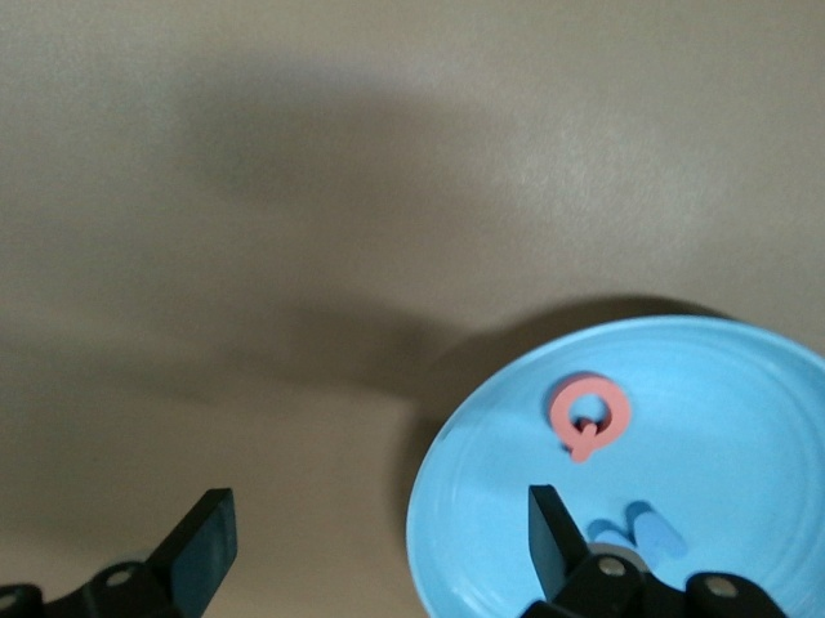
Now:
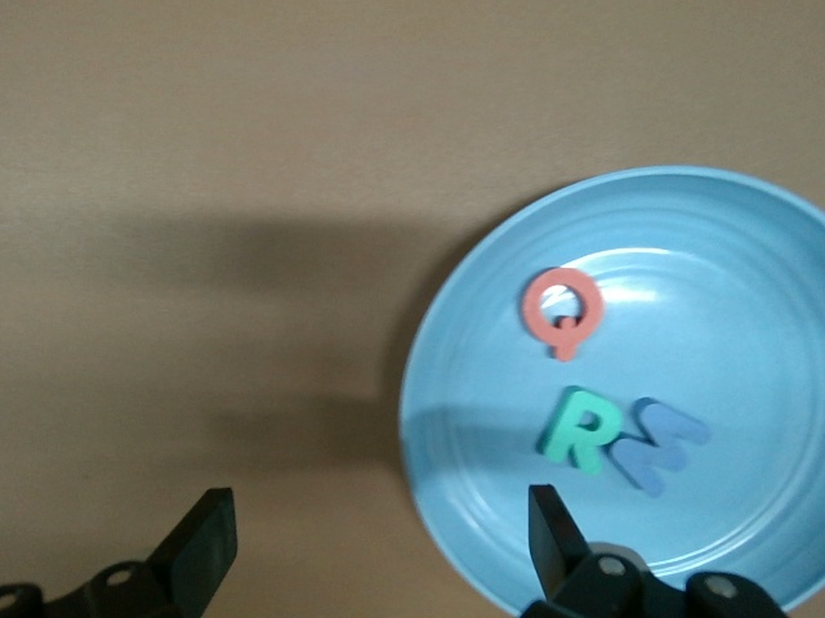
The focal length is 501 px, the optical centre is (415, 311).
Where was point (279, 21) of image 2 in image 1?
[371, 58]
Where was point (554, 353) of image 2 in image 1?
[569, 452]
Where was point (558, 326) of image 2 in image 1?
[580, 429]
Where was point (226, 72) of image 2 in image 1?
[302, 100]
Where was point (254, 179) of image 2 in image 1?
[310, 218]
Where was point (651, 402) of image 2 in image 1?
[645, 509]
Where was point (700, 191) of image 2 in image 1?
[755, 343]
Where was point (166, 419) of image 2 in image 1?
[178, 426]
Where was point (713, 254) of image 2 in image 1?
[746, 394]
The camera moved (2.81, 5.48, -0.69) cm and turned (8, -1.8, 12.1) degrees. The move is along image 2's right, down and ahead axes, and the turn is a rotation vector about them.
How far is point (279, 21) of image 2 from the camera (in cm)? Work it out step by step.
In image 1: (371, 58)
Lens distortion: small
With the camera's turn undone = (371, 58) rotated by (-8, 1.8, -12.1) degrees = (347, 153)
Disparity in y = 153 − 21 = 132 px
Pixels from centre = 153 − 311 = -158 px
Depth = (focal length × move down − pixels from centre × move ahead) / disparity = (501 × 5.48 − (-158) × (-0.69)) / 132 = (2745.48 − 109.02) / 132 = 2636.46 / 132 = 20.0 cm
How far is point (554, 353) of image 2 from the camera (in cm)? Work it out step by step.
In image 1: (569, 452)
Lens distortion: small
With the camera's turn undone = (569, 452) rotated by (-8, 1.8, -12.1) degrees = (629, 493)
Disparity in y = 493 − 353 = 140 px
Pixels from centre = 493 − 311 = 182 px
Depth = (focal length × move down − pixels from centre × move ahead) / disparity = (501 × 5.48 − 182 × (-0.69)) / 140 = (2745.48 − (-125.58)) / 140 = 2871.06 / 140 = 20.5 cm
